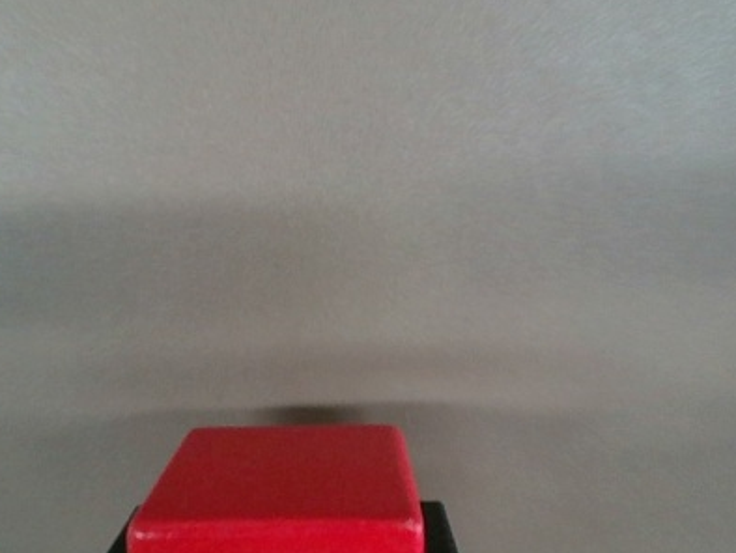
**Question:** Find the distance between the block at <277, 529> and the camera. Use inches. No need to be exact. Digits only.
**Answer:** 5

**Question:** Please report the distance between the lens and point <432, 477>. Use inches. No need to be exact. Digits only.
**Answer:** 8

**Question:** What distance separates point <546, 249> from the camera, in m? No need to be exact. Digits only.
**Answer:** 0.18

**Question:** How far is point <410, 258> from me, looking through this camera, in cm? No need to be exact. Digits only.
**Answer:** 18

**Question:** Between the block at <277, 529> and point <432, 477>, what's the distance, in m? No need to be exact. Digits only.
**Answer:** 0.08

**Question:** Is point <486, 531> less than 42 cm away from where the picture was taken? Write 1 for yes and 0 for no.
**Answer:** 1

